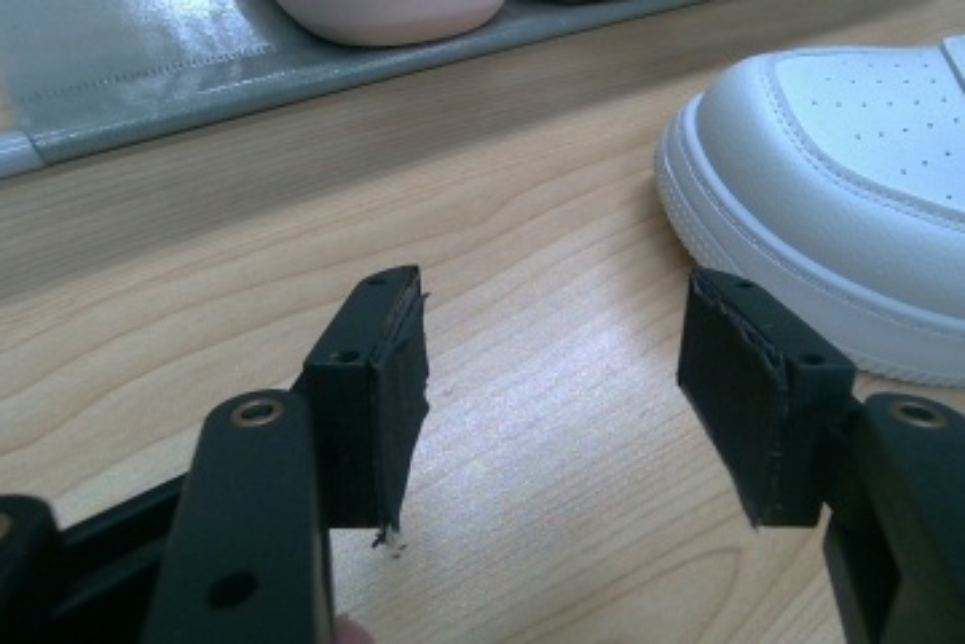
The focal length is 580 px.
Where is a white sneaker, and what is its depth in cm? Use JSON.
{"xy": [869, 170], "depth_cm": 15.4}
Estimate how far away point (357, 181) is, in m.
0.19
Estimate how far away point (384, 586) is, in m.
0.13
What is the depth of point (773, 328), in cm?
8.7
